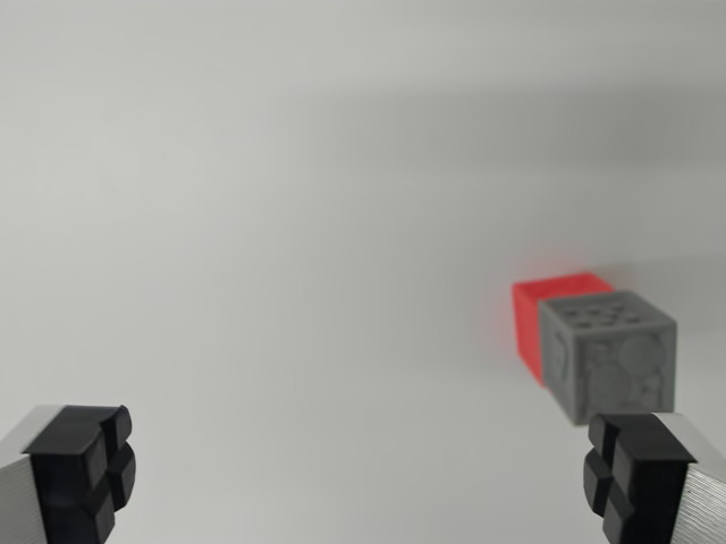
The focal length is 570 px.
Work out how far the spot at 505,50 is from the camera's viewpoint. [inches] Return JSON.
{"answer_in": 14.1}

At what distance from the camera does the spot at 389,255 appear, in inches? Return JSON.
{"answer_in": 15.3}

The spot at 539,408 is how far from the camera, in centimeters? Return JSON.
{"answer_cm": 42.3}

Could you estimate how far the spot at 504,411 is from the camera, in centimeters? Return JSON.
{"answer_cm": 42.3}

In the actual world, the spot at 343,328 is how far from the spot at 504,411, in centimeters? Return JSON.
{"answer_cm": 13.5}

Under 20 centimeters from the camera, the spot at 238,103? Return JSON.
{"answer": false}

